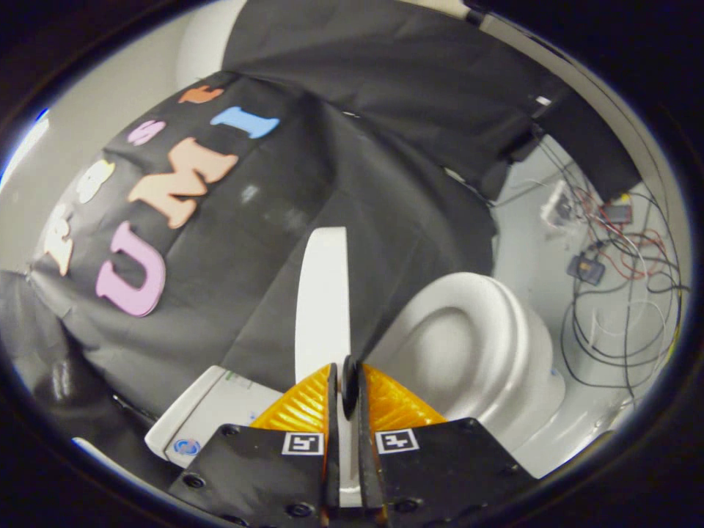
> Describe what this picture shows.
A fisheye view shows a gripper holding a long white object in front of black sheeting with colourful letters on it, with a rounded white object and a tangle of cables to the right.
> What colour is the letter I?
The letter I is blue.
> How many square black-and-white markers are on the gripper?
Two markers
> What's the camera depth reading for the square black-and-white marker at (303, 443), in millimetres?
58 millimetres
